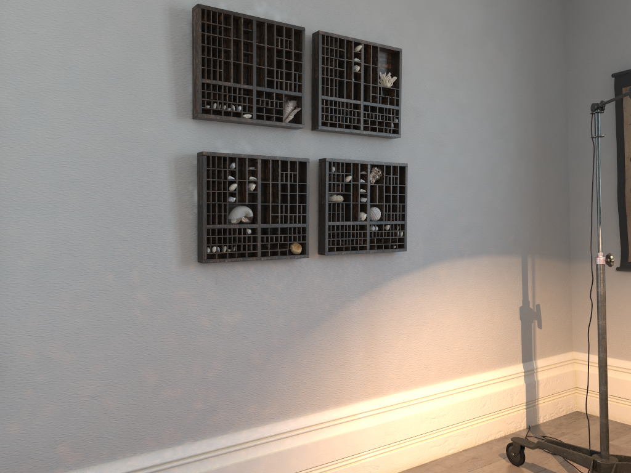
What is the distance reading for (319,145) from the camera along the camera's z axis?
239 centimetres

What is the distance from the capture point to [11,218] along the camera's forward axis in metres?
1.73

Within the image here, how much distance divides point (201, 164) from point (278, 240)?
434 mm

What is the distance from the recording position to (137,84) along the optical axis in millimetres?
1956

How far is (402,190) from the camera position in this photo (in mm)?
2579

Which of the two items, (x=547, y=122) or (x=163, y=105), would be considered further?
(x=547, y=122)

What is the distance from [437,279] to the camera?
277 centimetres

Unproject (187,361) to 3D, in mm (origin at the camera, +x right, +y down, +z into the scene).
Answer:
(-479, 483, 2046)

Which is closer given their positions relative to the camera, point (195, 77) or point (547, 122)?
point (195, 77)

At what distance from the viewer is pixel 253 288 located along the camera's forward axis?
2.20 metres

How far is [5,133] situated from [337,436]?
1.73 m

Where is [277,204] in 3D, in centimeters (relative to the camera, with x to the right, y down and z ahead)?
(-15, -11, 220)

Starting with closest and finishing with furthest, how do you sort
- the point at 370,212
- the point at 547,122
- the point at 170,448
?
the point at 170,448, the point at 370,212, the point at 547,122

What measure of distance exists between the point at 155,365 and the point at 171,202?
1.95 feet

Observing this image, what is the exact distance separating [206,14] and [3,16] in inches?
26.9

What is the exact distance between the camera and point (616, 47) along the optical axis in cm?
316

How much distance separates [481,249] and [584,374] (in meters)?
1.12

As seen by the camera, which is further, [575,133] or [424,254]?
[575,133]

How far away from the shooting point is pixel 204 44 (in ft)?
6.64

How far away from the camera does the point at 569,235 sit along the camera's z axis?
3.42m

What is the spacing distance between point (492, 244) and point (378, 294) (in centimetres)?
85

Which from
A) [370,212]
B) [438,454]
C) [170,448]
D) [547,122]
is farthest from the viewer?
[547,122]

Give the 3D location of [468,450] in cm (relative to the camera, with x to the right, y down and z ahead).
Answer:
(78, 111, 279)
